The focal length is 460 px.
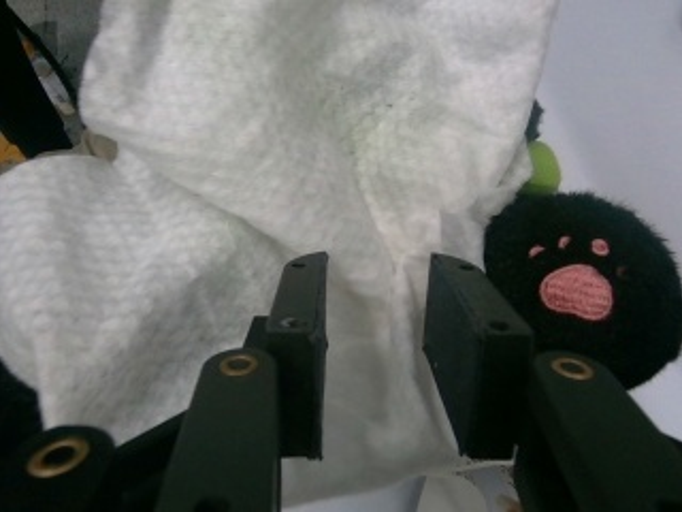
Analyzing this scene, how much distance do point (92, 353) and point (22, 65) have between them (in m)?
0.490

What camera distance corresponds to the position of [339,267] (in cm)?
10.9

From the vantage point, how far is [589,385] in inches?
2.47

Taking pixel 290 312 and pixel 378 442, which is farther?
pixel 378 442

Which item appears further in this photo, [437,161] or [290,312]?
[437,161]

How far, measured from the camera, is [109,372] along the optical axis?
0.308 ft

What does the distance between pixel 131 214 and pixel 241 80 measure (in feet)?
0.135

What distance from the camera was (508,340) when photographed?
0.226 ft

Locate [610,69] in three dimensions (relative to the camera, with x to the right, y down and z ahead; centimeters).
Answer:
(15.4, -10.7, 26.6)

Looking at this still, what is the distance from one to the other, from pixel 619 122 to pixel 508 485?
19.5 cm

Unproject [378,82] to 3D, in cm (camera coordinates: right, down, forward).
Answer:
(1.0, -4.6, 12.3)

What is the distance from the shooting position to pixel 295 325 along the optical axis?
7.2 cm

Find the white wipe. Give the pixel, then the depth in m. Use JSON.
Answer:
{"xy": [233, 214], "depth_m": 0.107}

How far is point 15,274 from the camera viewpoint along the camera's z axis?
0.307 feet

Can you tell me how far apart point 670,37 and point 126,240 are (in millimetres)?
318

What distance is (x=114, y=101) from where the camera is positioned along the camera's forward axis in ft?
0.326

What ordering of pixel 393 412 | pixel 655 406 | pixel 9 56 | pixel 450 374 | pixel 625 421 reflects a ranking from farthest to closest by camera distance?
1. pixel 9 56
2. pixel 655 406
3. pixel 393 412
4. pixel 450 374
5. pixel 625 421

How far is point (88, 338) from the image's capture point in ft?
0.306
